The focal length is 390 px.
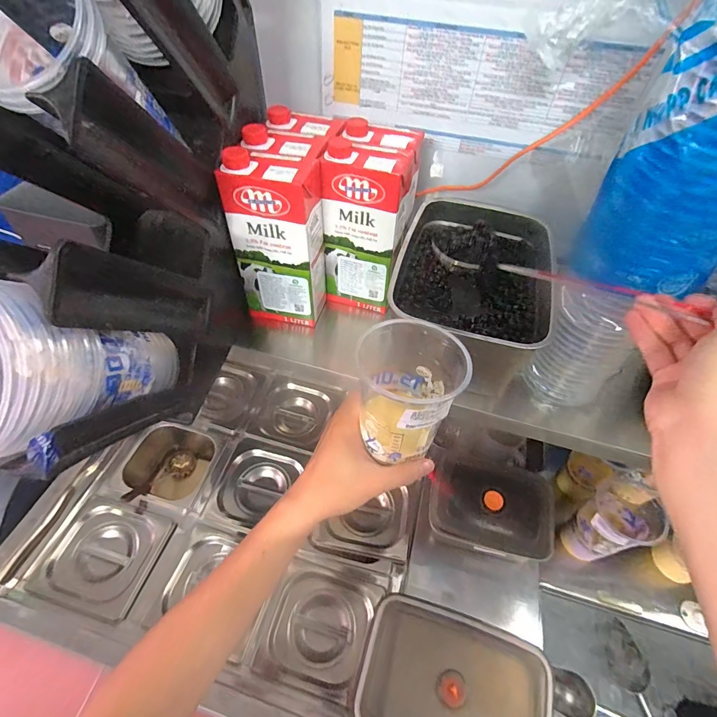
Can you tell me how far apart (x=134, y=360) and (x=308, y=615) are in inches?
20.01

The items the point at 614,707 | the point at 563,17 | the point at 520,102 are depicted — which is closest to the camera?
the point at 563,17

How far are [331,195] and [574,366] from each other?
0.335 meters

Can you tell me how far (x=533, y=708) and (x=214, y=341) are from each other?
636 millimetres

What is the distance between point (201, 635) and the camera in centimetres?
31.6

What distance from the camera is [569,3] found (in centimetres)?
31.6

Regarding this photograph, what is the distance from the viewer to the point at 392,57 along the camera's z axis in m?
0.498

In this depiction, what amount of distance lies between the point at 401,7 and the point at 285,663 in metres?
0.901

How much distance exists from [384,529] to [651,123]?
2.175 feet

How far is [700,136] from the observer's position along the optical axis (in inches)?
9.60

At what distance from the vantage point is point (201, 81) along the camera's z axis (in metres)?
0.350

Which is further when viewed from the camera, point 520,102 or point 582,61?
point 520,102

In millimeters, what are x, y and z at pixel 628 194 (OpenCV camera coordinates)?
(209, -127, 300)

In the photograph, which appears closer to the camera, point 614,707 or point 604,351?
point 604,351

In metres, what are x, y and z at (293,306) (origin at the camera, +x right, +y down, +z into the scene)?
(-0.084, -0.068, 0.499)

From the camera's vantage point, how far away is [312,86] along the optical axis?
55.0 centimetres

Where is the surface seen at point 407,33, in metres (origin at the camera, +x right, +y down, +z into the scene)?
(0.060, -0.400, 0.475)

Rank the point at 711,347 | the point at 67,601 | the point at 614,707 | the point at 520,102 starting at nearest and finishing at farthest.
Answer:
the point at 711,347 < the point at 520,102 < the point at 67,601 < the point at 614,707

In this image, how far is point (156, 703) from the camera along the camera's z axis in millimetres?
301

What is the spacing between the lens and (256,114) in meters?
0.460

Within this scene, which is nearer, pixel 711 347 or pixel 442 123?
pixel 711 347

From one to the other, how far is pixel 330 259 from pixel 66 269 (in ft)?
1.013

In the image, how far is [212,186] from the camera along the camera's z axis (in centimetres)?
39.2
